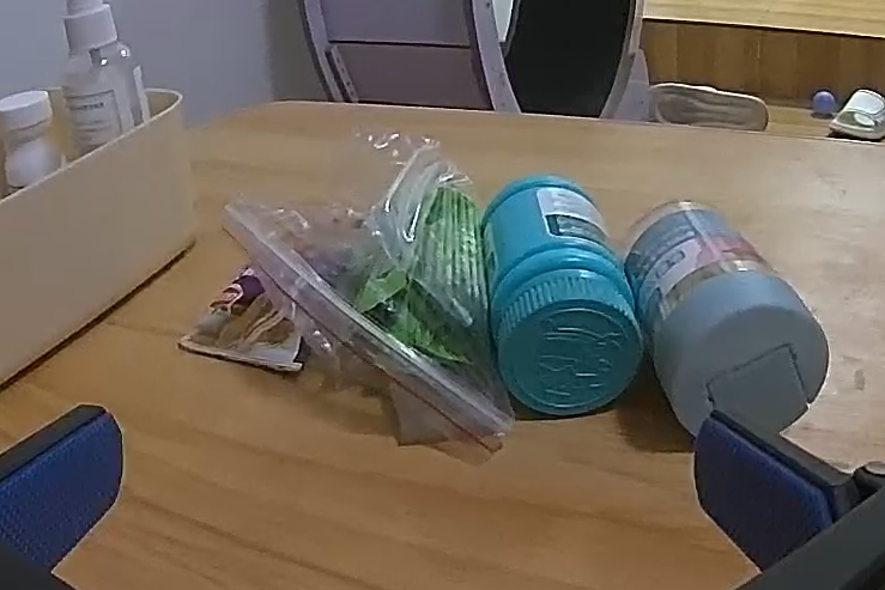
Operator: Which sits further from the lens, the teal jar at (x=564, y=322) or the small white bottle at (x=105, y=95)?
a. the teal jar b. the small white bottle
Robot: b. the small white bottle
